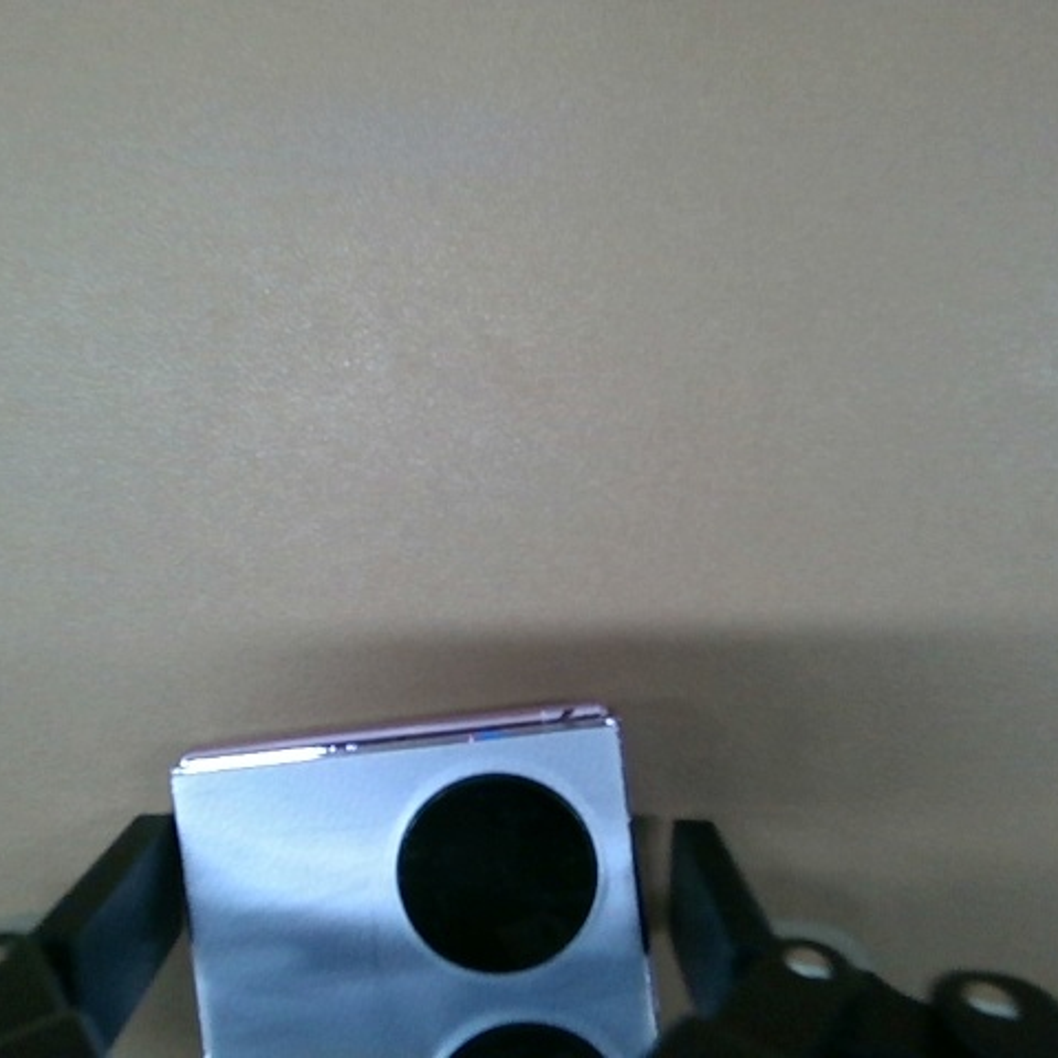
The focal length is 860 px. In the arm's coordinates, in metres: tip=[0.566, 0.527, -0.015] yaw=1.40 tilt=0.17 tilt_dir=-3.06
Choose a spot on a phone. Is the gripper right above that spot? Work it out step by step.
Phone: pixel (413, 887)
Where the gripper would land: (434, 842)
Offset right in the picture ≈ -0.001 m
Offset up in the picture ≈ 0.003 m
Picture right, in the arm's axes = (cos(yaw), sin(yaw)) = (cos(1.40), sin(1.40)) = (0.170, 0.985)
Picture up, in the arm's axes = (-sin(yaw), cos(yaw)) = (-0.985, 0.170)
Move = offset right · picture right + offset up · picture up = -0.001 · (0.170, 0.985) + 0.003 · (-0.985, 0.170) = (-0.003, 0.000) m
Goal = tip + move = (0.566, 0.527) + (-0.003, 0.000) = (0.563, 0.527) m
Length of the move = √((-0.003)² + 0.000²) = 0.003 m
Lined up (within 0.02 m)? 0.003 < 0.02, so yes
